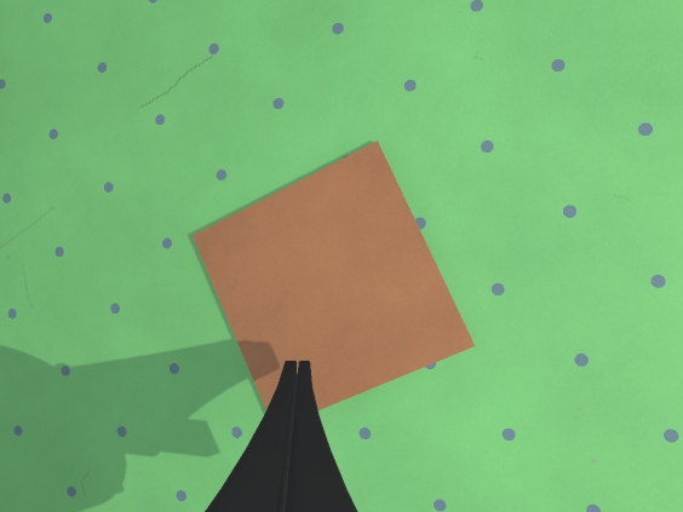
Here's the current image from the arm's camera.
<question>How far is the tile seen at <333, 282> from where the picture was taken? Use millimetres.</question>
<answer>170mm</answer>
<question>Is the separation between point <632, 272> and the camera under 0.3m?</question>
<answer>Yes</answer>
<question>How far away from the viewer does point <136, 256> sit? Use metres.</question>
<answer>0.188m</answer>
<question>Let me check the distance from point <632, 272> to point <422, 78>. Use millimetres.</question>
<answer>97mm</answer>
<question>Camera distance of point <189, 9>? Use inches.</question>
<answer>7.2in</answer>
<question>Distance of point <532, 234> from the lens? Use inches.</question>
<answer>6.3in</answer>
